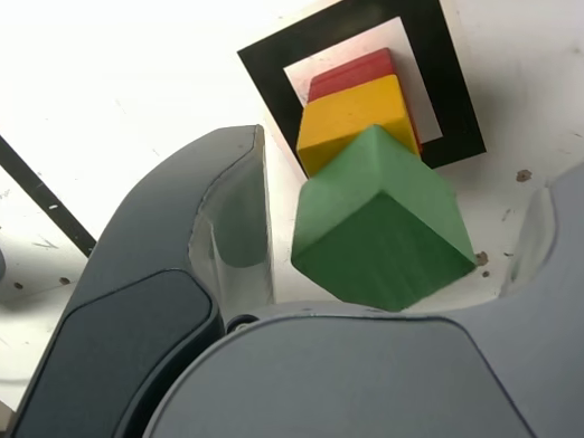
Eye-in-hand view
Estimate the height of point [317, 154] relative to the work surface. 8.1cm
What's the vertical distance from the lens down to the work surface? 21.7cm
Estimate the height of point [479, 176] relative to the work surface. 0.0cm
